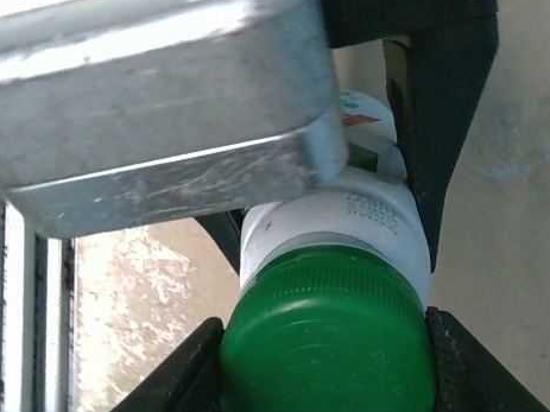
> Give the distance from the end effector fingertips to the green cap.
around 17mm
